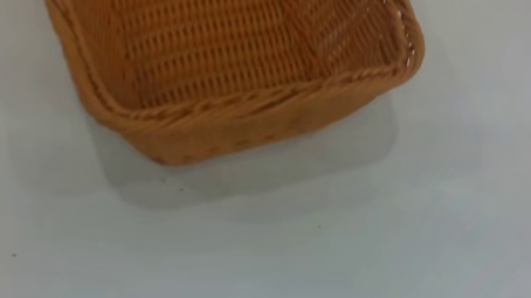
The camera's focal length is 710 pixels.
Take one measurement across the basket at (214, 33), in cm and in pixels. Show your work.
Real size: about 20.6 cm
Opposite edges: (61, 40), (422, 40)
Apparent size = 422 - 61 = 361 px
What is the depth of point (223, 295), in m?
0.436
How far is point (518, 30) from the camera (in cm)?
54.1
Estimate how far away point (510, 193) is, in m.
0.480
